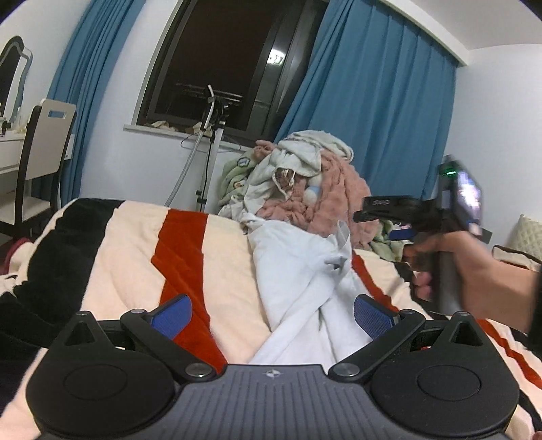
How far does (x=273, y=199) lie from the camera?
1.229 meters

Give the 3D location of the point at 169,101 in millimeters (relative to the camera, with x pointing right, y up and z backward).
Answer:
(-719, 909, -1450)

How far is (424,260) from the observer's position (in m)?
0.265

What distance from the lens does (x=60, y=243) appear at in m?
0.261

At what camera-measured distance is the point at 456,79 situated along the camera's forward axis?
1601 millimetres

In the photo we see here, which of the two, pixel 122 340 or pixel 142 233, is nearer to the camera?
pixel 122 340

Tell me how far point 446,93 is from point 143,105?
97.55 inches

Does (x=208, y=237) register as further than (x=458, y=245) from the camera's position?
Yes

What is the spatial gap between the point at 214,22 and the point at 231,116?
77.3 centimetres

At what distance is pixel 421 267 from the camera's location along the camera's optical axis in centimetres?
26.9

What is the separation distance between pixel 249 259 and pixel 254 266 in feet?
0.070

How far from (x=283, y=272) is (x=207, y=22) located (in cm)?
187.0

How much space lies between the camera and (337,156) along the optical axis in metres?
1.188

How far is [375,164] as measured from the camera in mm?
1722

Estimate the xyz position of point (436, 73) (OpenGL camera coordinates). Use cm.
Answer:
(142.6, 142.4, -156.6)

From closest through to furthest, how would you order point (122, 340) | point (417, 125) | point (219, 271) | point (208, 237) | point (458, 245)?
point (122, 340) → point (458, 245) → point (219, 271) → point (208, 237) → point (417, 125)

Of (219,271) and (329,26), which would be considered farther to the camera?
(329,26)

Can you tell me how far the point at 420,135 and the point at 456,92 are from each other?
2.342ft

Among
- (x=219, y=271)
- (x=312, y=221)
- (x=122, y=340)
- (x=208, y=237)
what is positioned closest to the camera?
(x=122, y=340)

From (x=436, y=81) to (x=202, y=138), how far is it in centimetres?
201.4

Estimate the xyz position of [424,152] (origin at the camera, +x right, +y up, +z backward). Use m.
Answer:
(1.255, 0.692, -1.796)

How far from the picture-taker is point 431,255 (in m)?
0.251

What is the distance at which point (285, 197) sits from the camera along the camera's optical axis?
1211 mm
